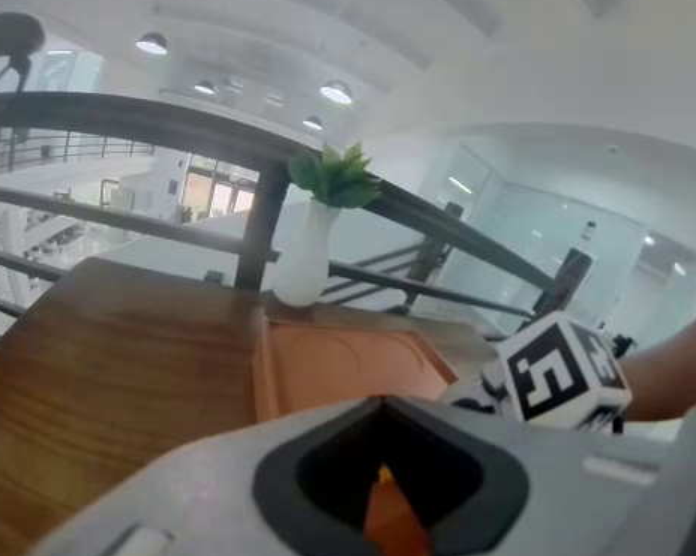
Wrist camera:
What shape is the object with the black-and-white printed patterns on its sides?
Roughly a cube
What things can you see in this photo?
There is a wooden table with a vase of green leaves, an orange tray, a black-and-white marker cube, a dark railing, part of someone's arm and hanging lamps.
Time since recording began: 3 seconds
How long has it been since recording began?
It has been 3 seconds since recording began.
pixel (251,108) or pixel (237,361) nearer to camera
pixel (237,361)
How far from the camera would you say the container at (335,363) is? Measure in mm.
241
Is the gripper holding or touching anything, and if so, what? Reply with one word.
Unclear
